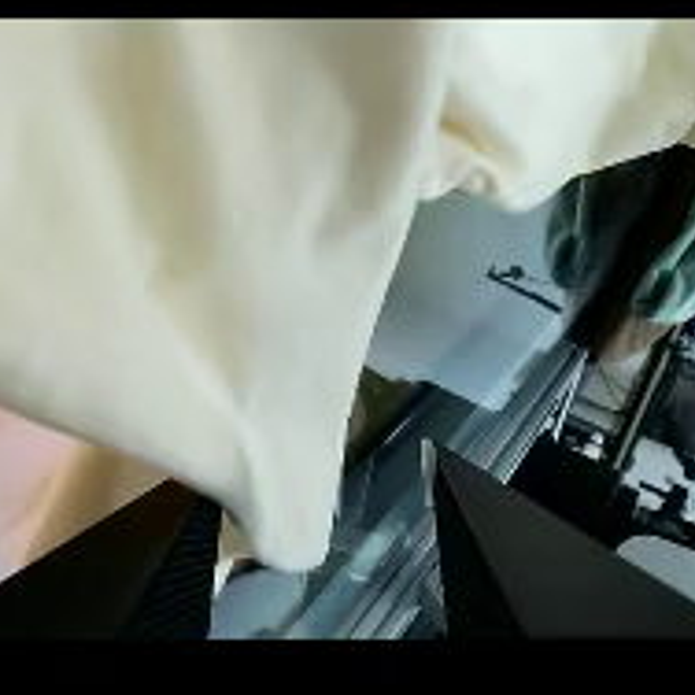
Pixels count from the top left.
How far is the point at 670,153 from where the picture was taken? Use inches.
About 32.1 in
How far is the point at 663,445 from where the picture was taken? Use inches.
About 125.0 in
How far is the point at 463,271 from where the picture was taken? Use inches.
About 19.4 in
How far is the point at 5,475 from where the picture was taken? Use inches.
About 8.5 in
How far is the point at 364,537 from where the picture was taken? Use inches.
About 17.5 in
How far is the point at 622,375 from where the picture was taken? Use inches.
About 127.0 in
